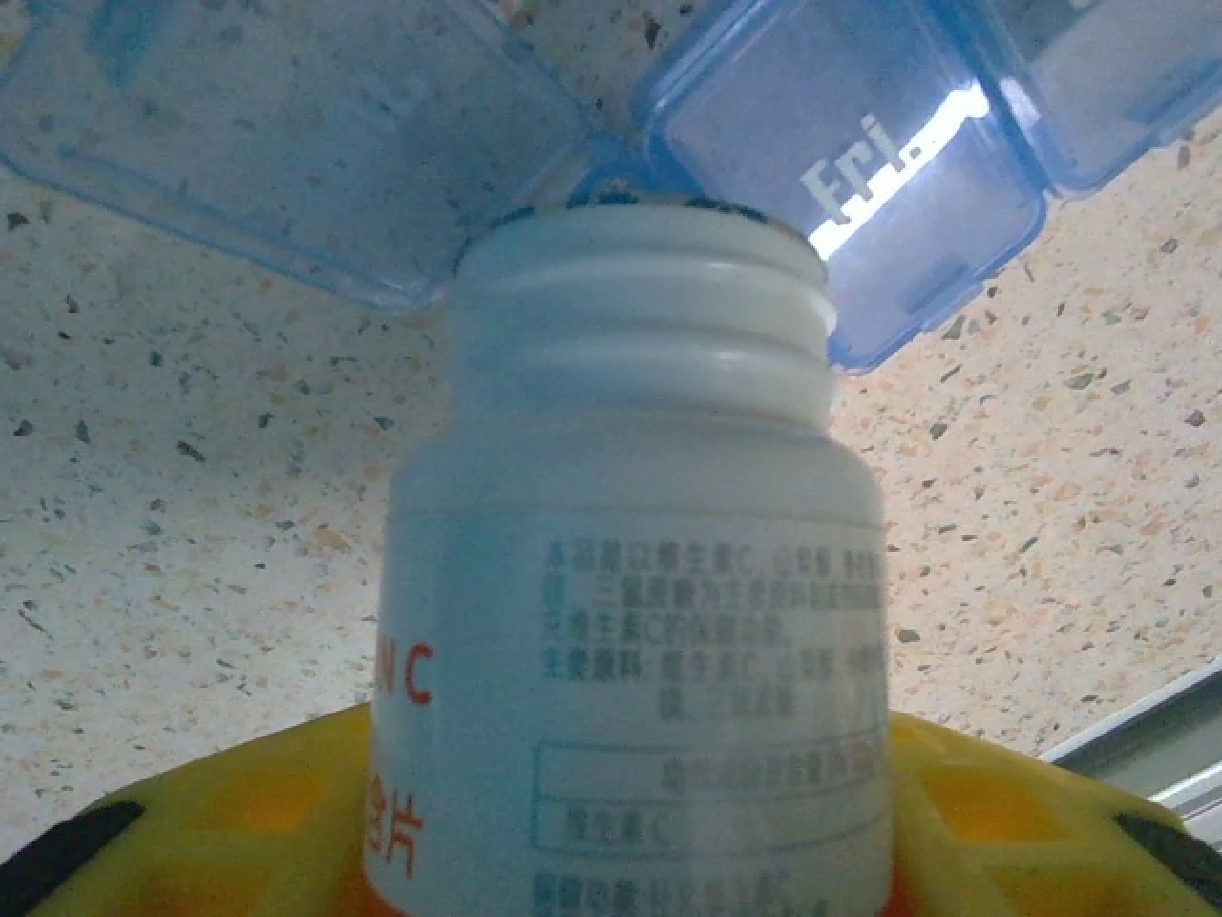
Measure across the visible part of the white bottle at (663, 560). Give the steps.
Physical span: about 4.4 cm
Endpoints: (386, 560), (881, 560)
Span in the image = 881 - 386 = 495 px
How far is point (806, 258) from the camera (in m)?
0.067
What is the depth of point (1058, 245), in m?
0.104
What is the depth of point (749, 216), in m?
0.064
